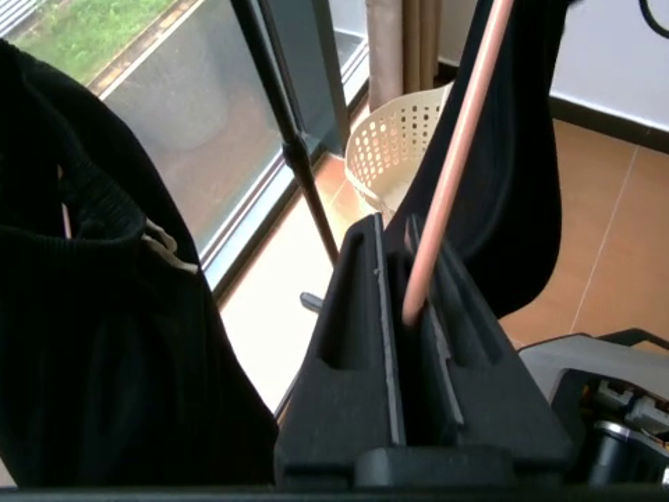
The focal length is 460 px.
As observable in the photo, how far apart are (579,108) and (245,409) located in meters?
1.517

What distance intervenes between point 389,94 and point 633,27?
725mm

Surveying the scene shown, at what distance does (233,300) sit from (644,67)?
1.447 metres

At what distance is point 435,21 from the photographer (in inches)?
53.74

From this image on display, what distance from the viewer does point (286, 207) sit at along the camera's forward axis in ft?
5.175

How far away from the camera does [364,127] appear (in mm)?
1293

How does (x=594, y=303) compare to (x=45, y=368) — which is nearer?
(x=45, y=368)

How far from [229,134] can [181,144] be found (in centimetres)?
16.9

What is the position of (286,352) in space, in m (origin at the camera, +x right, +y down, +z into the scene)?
(-0.140, 0.293, 1.327)

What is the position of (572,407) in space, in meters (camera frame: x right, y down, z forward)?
(0.506, 0.334, 0.927)

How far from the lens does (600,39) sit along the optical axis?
1.305m

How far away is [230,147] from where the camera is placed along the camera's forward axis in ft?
4.509

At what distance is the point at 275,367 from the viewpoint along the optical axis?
1.310m

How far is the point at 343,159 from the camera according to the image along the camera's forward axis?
5.342 ft

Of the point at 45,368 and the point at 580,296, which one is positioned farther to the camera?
the point at 580,296

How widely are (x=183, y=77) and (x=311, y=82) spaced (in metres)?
0.398

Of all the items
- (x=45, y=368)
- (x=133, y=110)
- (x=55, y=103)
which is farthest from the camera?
(x=133, y=110)

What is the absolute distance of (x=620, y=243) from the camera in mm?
1311

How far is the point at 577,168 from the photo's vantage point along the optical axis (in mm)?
1471

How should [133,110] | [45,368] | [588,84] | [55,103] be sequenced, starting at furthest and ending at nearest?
[588,84] > [133,110] > [55,103] > [45,368]

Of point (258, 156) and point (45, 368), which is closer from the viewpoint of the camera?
point (45, 368)

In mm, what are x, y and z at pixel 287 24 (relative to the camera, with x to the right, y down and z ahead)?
(-125, -608, 1208)

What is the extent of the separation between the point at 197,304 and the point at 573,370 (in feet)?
2.775
